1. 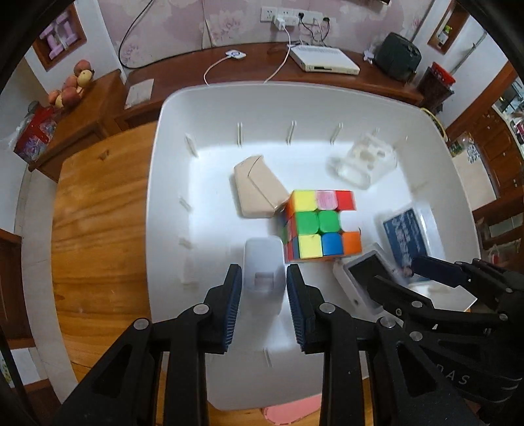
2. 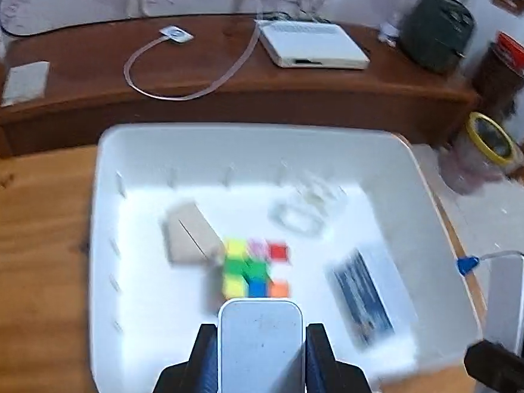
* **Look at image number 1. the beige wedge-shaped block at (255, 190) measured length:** 6.1 cm.
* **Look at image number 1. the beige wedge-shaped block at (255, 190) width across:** 4.3 cm.
